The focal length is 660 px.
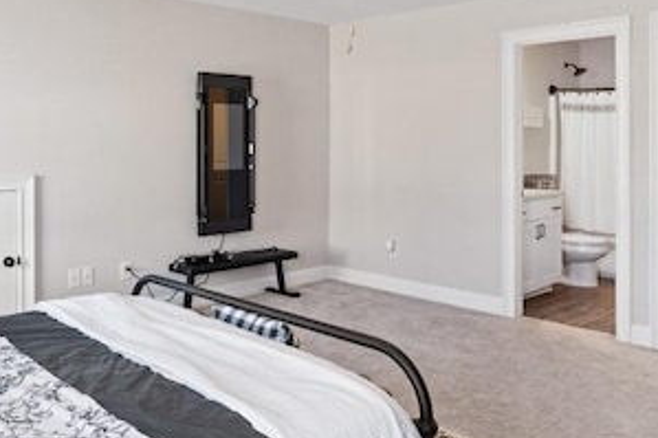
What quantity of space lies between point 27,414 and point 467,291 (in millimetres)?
4138

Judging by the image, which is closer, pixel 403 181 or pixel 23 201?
pixel 23 201

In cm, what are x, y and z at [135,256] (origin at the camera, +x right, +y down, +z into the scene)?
(-144, 27, 483)

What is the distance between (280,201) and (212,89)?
124 cm

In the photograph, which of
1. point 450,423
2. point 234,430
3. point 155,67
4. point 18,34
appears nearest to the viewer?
point 234,430

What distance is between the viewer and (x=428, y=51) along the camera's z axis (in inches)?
215

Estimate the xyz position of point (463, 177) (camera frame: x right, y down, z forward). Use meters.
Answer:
(1.05, -0.35, 5.36)

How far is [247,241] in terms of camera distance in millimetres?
5614

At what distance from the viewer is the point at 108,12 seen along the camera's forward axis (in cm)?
447

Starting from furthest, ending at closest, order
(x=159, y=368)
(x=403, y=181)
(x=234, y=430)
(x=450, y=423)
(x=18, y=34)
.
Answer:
1. (x=403, y=181)
2. (x=18, y=34)
3. (x=450, y=423)
4. (x=159, y=368)
5. (x=234, y=430)

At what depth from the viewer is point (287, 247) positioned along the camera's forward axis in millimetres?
5960

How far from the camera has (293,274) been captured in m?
6.05

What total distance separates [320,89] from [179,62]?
1.58 metres

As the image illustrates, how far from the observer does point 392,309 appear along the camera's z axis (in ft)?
17.4

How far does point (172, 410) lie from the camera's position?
174cm

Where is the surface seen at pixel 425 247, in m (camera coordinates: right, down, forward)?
(0.79, 0.22, 5.66)

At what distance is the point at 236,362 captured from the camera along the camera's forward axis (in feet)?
6.82

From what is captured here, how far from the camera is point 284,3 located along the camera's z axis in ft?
16.7

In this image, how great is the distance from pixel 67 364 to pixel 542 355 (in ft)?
10.1

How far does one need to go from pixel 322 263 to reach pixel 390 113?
1562 millimetres

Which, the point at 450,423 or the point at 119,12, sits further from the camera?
the point at 119,12

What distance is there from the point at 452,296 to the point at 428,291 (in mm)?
240

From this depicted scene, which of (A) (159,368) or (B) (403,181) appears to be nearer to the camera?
(A) (159,368)
